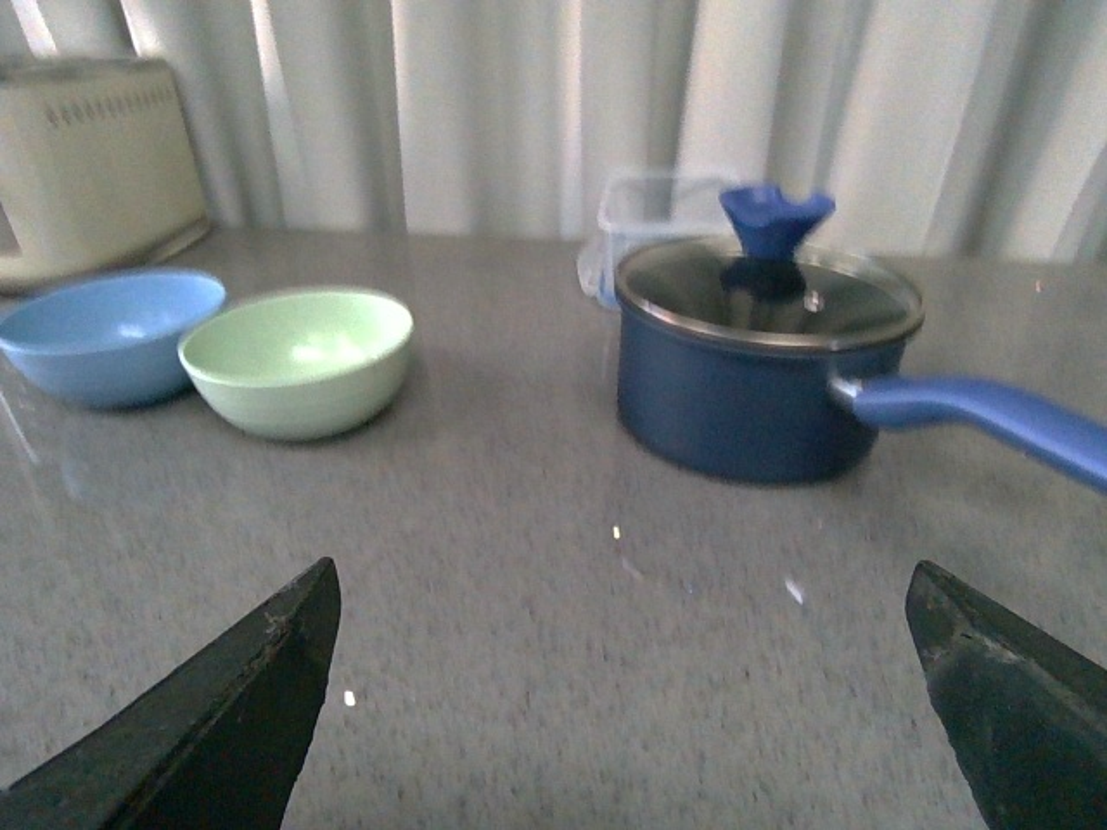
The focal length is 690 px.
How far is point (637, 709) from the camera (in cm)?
25.7
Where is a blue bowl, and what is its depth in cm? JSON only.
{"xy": [87, 367], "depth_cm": 39.6}
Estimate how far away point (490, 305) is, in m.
0.60
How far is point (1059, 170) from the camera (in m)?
0.68
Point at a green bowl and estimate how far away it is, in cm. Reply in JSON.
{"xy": [294, 363], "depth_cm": 47.0}
